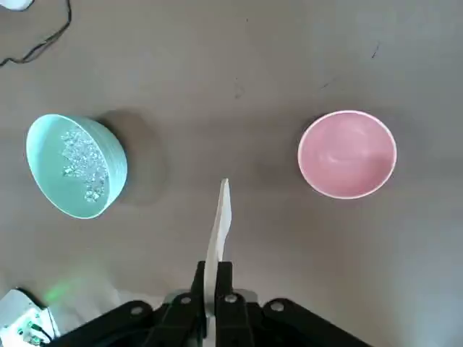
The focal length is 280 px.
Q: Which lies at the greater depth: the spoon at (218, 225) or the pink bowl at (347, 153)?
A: the pink bowl
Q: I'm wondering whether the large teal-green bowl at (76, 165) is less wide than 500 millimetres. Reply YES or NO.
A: YES
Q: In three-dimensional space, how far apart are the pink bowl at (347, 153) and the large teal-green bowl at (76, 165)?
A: 512 millimetres
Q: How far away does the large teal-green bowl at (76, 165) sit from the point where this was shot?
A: 568 millimetres
